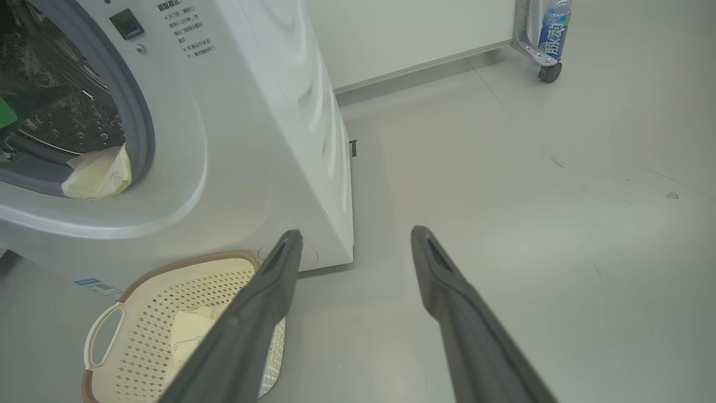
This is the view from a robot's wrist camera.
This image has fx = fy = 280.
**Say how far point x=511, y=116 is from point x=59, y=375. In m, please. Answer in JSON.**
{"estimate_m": 1.202}

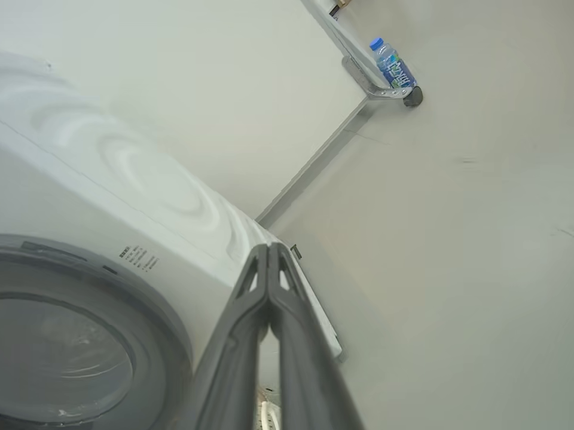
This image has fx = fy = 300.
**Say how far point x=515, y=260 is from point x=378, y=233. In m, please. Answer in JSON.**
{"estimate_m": 0.283}

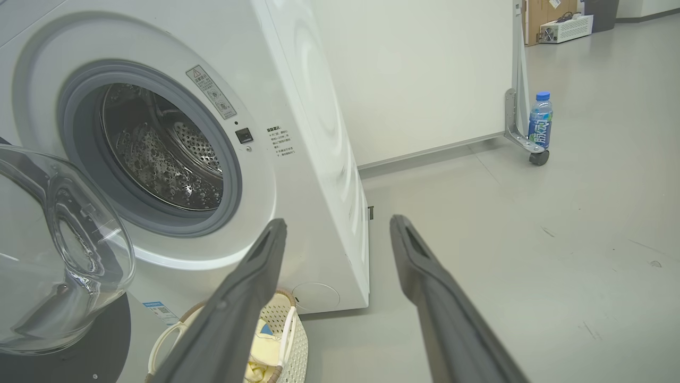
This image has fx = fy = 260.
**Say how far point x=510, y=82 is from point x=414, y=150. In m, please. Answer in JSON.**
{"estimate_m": 0.388}

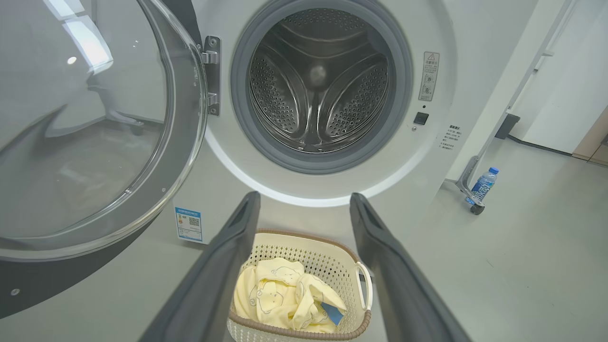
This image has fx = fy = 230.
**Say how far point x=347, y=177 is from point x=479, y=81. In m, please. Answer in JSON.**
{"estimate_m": 0.288}

